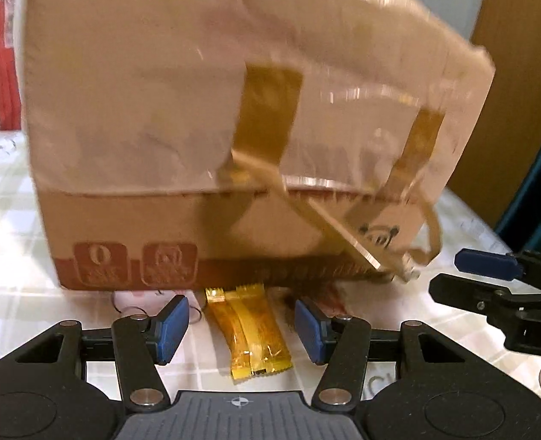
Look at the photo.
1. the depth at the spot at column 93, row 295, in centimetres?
19.3cm
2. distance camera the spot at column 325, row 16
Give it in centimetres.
11.8cm
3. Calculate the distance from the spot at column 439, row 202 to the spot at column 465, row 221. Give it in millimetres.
54mm
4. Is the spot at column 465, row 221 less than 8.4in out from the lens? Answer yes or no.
No
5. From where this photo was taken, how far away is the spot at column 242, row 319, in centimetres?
20.1cm
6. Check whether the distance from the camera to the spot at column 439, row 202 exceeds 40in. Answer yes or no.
No
